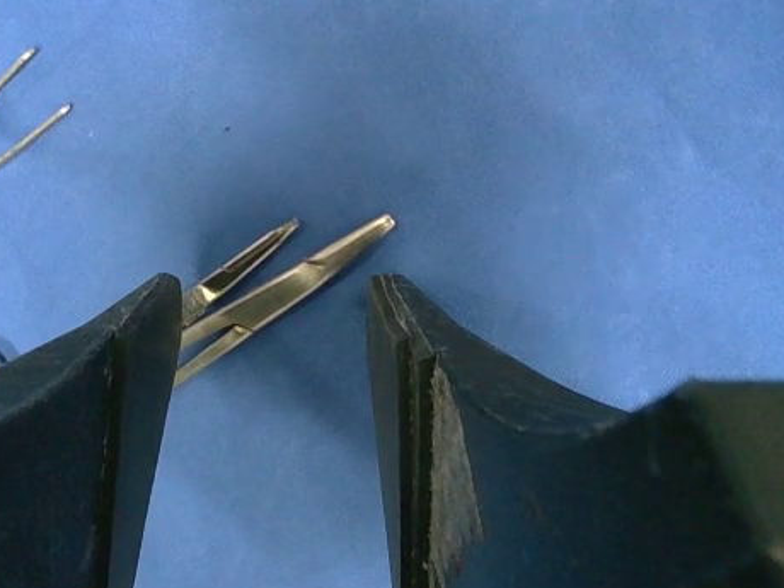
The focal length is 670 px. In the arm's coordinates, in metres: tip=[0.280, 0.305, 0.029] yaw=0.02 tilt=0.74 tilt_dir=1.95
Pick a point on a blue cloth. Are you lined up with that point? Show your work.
Blue cloth: at (539, 26)
Where the gripper would land if it went straight down: (277, 280)
Offset right in the image ≈ 0.052 m
Offset up in the image ≈ 0.055 m
Image right, in the arm's axes = (cos(yaw), sin(yaw)) = (cos(0.02), sin(0.02)) = (1.000, 0.020)
Image up, in the arm's axes = (-sin(yaw), cos(yaw)) = (-0.020, 1.000)
Move = offset right × image right + offset up × image up = 0.052 × (1.000, 0.020) + 0.055 × (-0.020, 1.000) = (0.051, 0.056) m
Target = tip + move = (0.280, 0.305) + (0.051, 0.056) = (0.331, 0.361) m
Distance to move = √(0.051² + 0.056²) = 0.076 m
Lined up (within 0.02 m)? 0.076 ≥ 0.02, so no
